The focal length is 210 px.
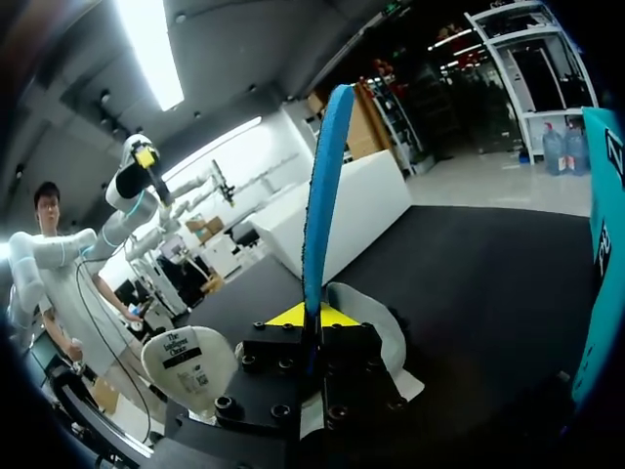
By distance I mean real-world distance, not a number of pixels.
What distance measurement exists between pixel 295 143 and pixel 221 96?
84.52 inches

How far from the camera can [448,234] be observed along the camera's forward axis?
0.29m

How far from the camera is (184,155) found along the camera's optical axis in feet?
12.58

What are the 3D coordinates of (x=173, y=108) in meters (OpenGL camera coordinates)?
(-2.737, 2.364, -2.808)

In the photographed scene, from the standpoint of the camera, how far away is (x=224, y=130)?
13.434ft

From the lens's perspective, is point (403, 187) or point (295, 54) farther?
point (295, 54)

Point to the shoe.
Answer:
[381, 331]

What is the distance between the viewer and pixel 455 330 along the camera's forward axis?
0.16 metres

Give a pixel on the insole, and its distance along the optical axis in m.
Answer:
[322, 195], 0.078 m

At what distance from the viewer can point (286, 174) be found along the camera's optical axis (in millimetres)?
4596

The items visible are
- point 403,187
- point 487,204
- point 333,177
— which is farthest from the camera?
point 487,204

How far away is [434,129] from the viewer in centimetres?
318.9

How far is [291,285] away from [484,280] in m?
0.36

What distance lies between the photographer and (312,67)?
3353 millimetres

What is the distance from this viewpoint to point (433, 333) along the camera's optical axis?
172mm

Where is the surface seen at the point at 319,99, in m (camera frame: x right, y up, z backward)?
(0.128, 2.971, -4.016)

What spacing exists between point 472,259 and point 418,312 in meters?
0.11

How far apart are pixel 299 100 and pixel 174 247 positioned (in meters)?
4.59

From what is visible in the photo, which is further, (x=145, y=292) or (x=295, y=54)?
(x=295, y=54)
